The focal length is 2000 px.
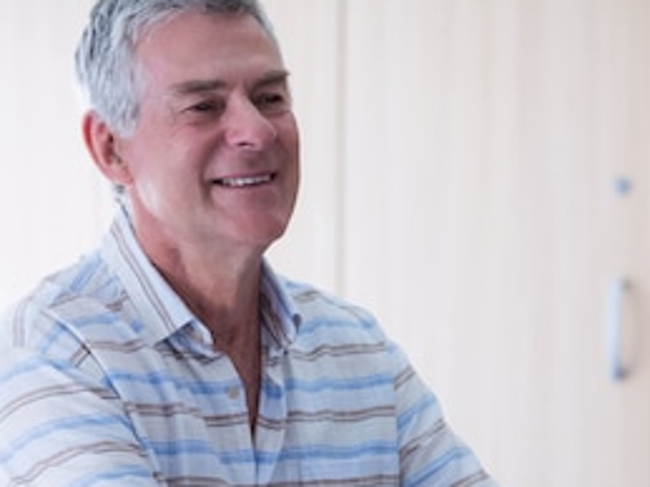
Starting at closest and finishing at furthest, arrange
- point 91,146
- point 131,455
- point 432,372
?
point 131,455, point 91,146, point 432,372

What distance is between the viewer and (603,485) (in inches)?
146

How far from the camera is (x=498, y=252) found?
3713 mm

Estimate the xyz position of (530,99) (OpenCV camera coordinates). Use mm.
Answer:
(384, -269, 3737)

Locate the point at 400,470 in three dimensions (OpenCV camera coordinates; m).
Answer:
(0.08, 0.25, 2.17)

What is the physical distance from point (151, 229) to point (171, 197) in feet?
0.14

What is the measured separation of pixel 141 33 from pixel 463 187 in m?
1.67

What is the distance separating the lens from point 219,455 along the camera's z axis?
6.45 feet

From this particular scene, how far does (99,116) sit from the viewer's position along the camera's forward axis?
86.5 inches

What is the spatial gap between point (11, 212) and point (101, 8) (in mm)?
1810

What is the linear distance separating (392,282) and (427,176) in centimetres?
21

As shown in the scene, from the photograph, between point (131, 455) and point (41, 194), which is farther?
point (41, 194)

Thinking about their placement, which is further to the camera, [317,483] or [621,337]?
[621,337]

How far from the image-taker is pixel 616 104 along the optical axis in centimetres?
375

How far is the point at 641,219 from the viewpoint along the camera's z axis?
374 centimetres

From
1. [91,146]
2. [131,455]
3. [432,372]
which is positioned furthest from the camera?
[432,372]

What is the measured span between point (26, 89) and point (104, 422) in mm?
2136

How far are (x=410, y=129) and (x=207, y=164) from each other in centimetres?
166

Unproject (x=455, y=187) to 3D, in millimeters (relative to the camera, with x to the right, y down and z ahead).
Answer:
(242, -105, 3720)

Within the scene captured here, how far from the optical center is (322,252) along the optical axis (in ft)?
12.2

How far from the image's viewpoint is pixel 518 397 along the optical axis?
3693 mm

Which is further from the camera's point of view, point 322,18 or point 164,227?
point 322,18

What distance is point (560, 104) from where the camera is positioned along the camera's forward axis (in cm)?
374
